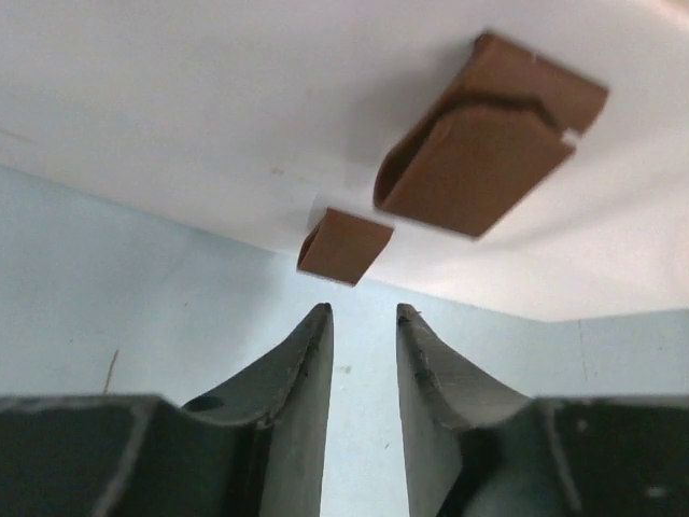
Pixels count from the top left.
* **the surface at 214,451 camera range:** 4.7cm
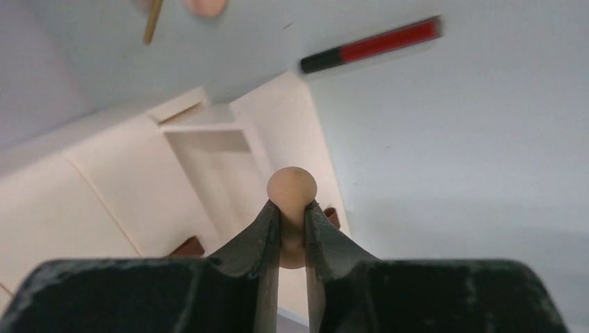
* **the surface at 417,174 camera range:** 24.5cm
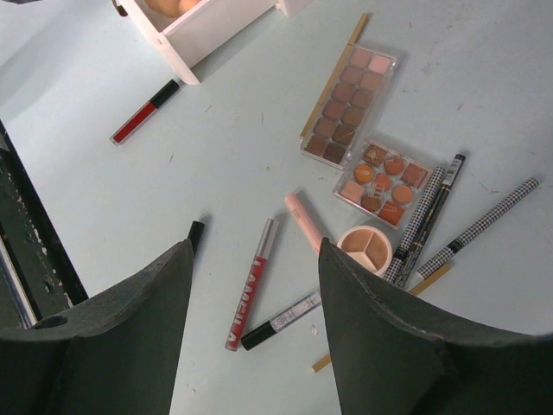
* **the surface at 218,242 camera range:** 38.8cm
